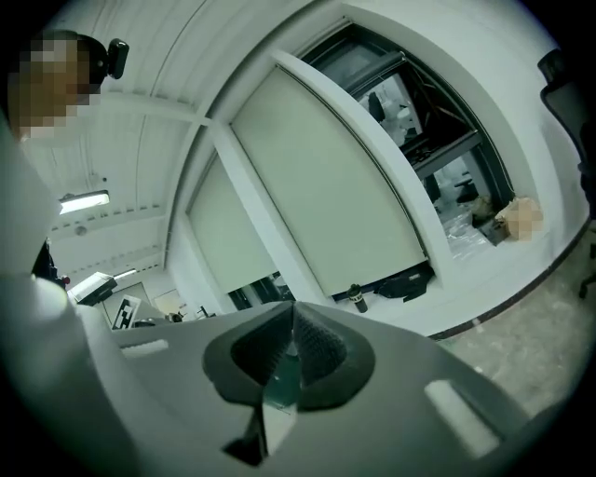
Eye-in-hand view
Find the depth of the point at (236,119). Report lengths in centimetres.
Approx. 109.7 centimetres
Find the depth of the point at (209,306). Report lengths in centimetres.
Approx. 204.6 centimetres
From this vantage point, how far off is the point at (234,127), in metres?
Approx. 1.128 metres
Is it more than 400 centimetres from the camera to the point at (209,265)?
No
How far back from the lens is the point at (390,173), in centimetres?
Approx. 59.9 centimetres
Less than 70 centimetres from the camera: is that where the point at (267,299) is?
No
